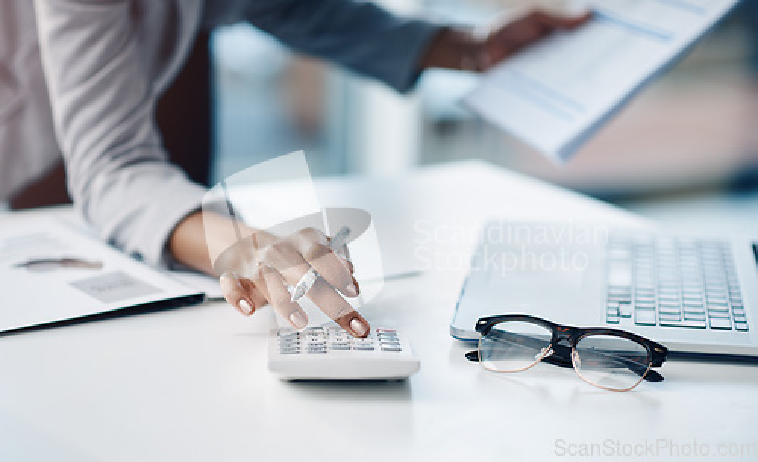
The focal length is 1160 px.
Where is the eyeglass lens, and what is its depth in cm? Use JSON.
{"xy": [611, 361], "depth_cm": 82.8}
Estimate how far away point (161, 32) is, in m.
1.184
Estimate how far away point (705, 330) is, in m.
0.858
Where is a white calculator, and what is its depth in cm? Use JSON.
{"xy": [340, 355], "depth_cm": 79.9}
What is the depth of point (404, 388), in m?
0.808
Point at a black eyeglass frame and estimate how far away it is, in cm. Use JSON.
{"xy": [573, 340], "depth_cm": 82.1}
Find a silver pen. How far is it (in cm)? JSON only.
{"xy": [313, 273], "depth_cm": 85.9}
